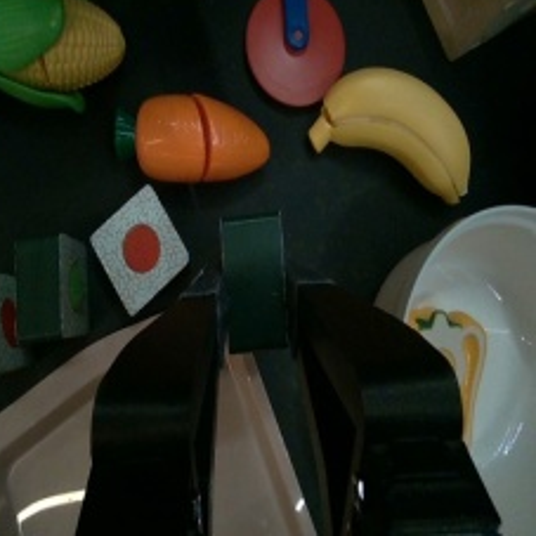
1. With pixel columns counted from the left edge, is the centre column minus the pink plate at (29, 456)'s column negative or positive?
positive
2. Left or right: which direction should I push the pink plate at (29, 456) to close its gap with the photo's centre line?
right
